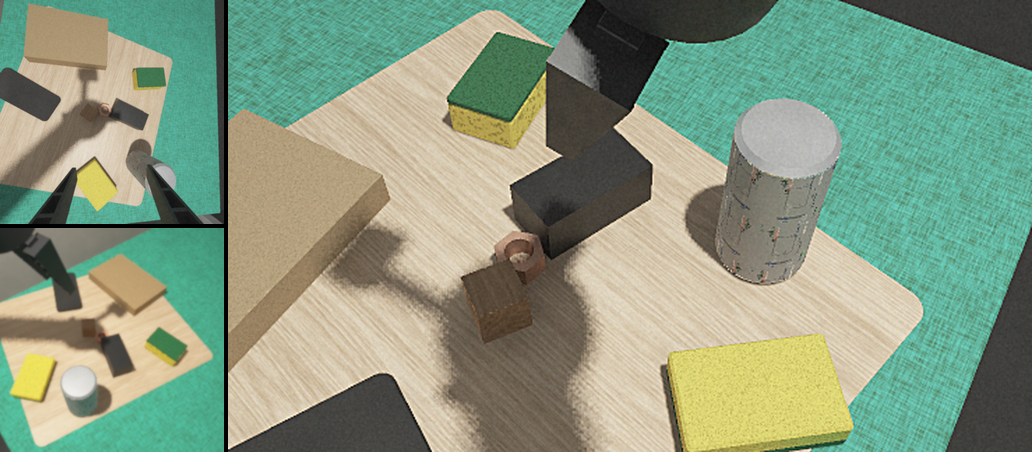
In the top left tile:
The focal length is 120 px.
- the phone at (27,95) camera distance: 29 cm
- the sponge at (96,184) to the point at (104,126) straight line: 14 cm
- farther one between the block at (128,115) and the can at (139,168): the block
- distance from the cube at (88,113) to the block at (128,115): 10 cm
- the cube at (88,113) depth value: 30 cm
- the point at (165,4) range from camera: 42 cm
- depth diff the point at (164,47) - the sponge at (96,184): 10 cm
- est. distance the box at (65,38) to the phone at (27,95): 17 cm
